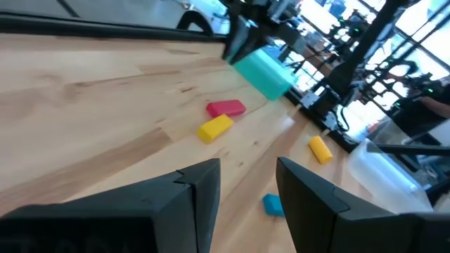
gripper lateral delta to the blue block at (271,199) (millimetres; count right as positive) ... +49
the red block at (230,107) from gripper fingertips (millimetres) ... 321
fingertips to the blue block at (271,199) along approach axis (millimetres) ... 162
